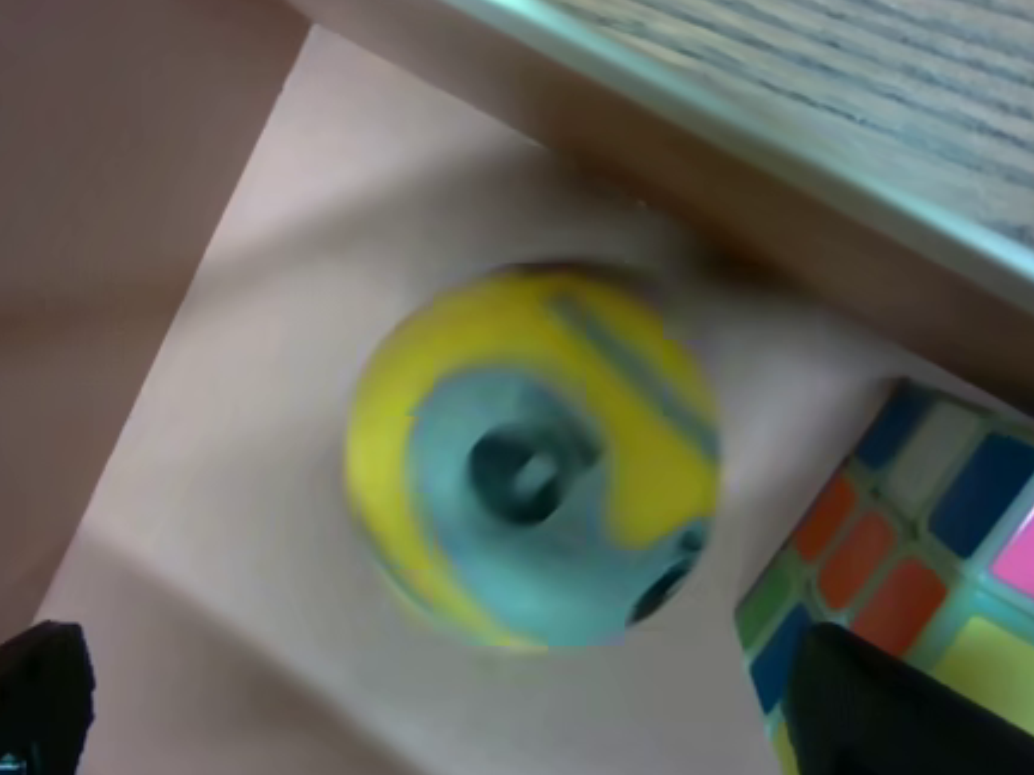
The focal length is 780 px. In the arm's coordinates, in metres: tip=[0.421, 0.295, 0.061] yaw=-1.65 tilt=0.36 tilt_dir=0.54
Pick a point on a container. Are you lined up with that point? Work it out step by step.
Container: pixel (207, 388)
Where the gripper would land: (455, 601)
Gap right in the picture ≈ -0.065 m
Gap up in the picture ≈ 0.023 m
Picture right, in the arm's axes = (cos(yaw), sin(yaw)) = (cos(-1.65), sin(-1.65)) = (-0.079, -0.997)
Picture up, in the arm's axes = (-sin(yaw), cos(yaw)) = (0.997, -0.079)
Move = gap right · picture right + gap up · picture up = -0.065 · (-0.079, -0.997) + 0.023 · (0.997, -0.079) = (0.028, 0.063) m
Target = tip + move = (0.421, 0.295) + (0.028, 0.063) = (0.449, 0.358) m
Length of the move = √(0.028² + 0.063²) = 0.069 m
Lined up (within 0.02 m)? 0.069 ≥ 0.02, so no
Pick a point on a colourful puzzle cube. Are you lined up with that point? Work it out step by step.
Colourful puzzle cube: pixel (972, 592)
Where the gripper would land: (455, 601)
Gap right in the picture ≈ 0.061 m
Gap up in the picture ≈ 0.013 m
Picture right, in the arm's axes = (cos(yaw), sin(yaw)) = (cos(-1.65), sin(-1.65)) = (-0.079, -0.997)
Picture up, in the arm's axes = (-sin(yaw), cos(yaw)) = (0.997, -0.079)
Move = gap right · picture right + gap up · picture up = 0.061 · (-0.079, -0.997) + 0.013 · (0.997, -0.079) = (0.008, -0.062) m
Target = tip + move = (0.421, 0.295) + (0.008, -0.062) = (0.429, 0.233) m
Length of the move = √(0.008² + (-0.062)²) = 0.063 m
Lined up (within 0.02 m)? 0.063 ≥ 0.02, so no
